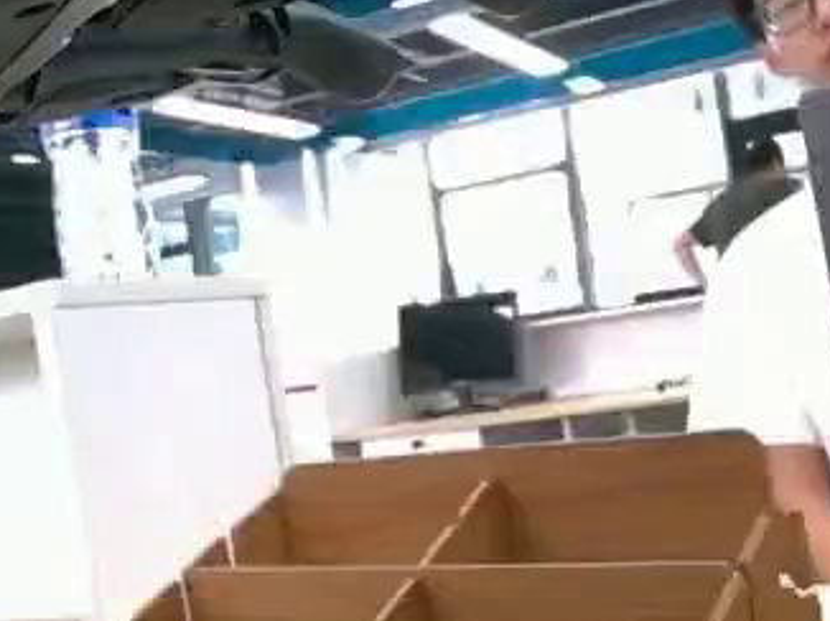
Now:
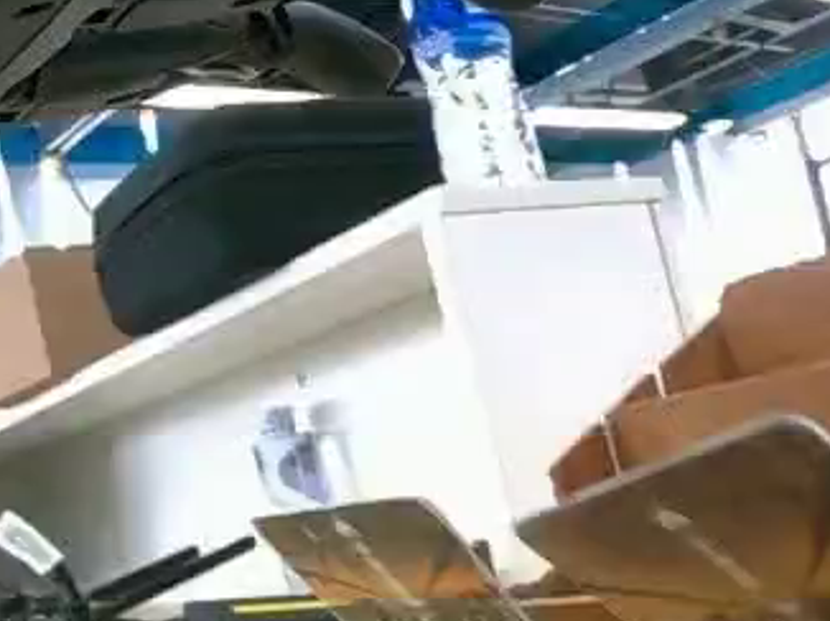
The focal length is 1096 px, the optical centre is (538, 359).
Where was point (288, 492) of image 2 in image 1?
out of view
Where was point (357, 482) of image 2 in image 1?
out of view
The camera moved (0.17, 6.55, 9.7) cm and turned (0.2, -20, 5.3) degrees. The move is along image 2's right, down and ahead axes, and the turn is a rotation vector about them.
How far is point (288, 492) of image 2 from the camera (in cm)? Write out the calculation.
Match in image 1: out of view, so can't triangulate
Depth by eye ≈ 99.1 cm
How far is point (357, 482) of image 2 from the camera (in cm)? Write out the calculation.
Match in image 1: out of view, so can't triangulate
Depth by eye ≈ 93.1 cm
